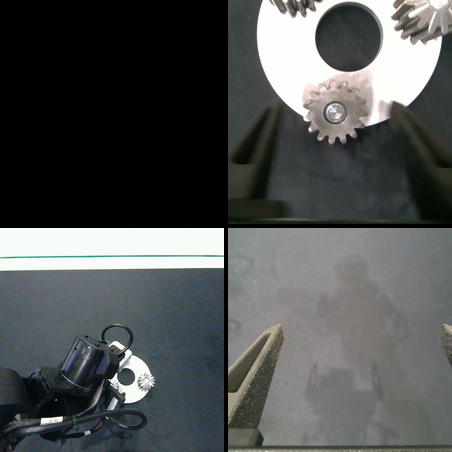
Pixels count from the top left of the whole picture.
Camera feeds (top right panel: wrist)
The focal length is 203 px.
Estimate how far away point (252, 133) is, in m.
0.093
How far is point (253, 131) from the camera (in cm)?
9.4
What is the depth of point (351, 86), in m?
0.157
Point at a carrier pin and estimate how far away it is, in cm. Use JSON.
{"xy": [335, 112], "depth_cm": 12.6}
